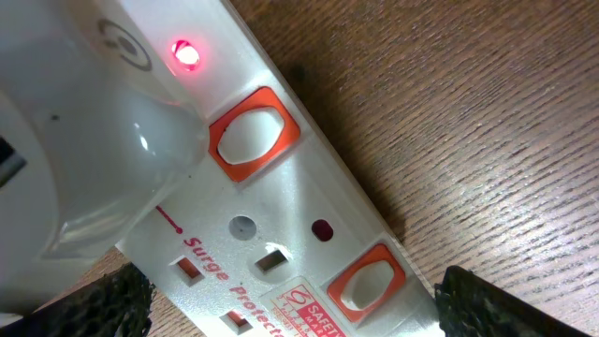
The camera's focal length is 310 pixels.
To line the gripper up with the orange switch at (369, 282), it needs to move 21 millimetres to the right.
